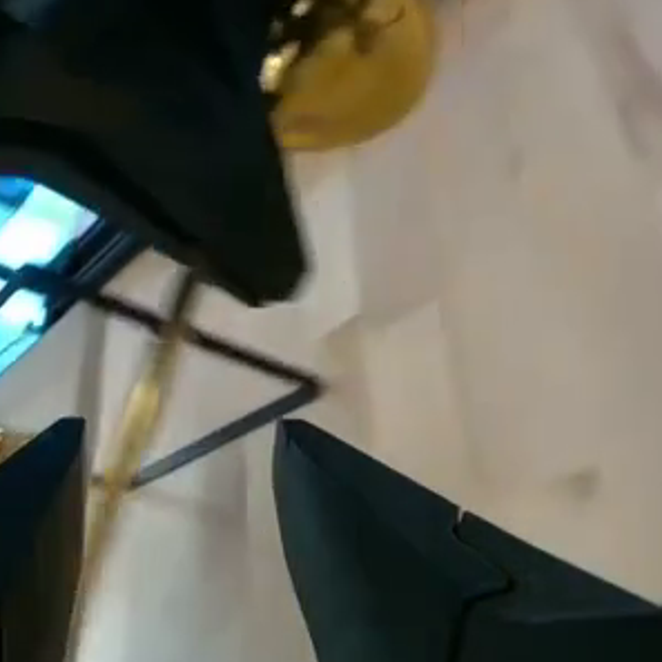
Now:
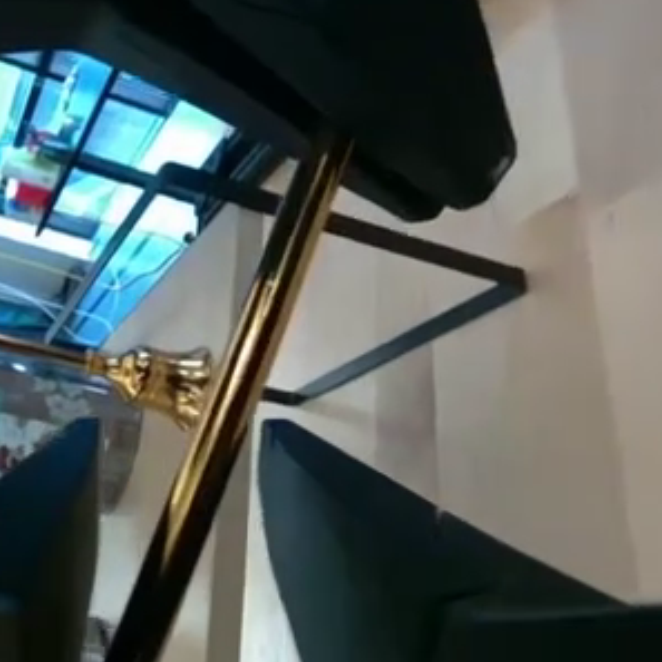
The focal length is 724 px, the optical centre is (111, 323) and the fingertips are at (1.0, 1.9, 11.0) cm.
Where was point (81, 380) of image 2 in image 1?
out of view
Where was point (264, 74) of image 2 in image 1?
[157, 208]
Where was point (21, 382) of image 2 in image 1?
out of view
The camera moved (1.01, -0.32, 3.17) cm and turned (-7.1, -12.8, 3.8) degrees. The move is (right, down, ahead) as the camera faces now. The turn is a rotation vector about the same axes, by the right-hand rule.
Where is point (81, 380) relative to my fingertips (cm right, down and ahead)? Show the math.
In image 1: out of view, so can't triangulate
Estimated depth: about 34.2 cm
Right of the camera = (x - centre x) * depth / focal length = (81 - 111) * 34.2 / 724 = -1.4 cm
Down from the camera = (y - centre y) * depth / focal length = (380 - 323) * 34.2 / 724 = 2.7 cm
From the fingertips = (right, down, depth) - fingertips = (-1.4, 2.7, 34.2) - (1.0, 1.9, 11.0) = (-2.4, 0.8, 23.2) cm
Is that point where the fingertips would close? no
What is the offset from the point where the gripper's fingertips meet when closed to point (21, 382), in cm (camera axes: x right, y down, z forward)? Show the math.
In image 1: out of view, so can't triangulate
Estimated depth: about 32.9 cm
Right of the camera = (x - centre x) * depth / focal length = (21 - 111) * 32.9 / 724 = -4.1 cm
Down from the camera = (y - centre y) * depth / focal length = (382 - 323) * 32.9 / 724 = 2.7 cm
From the fingertips = (right, down, depth) - fingertips = (-4.1, 2.7, 32.9) - (1.0, 1.9, 11.0) = (-5.1, 0.8, 21.9) cm
Is that point where the fingertips would close? no
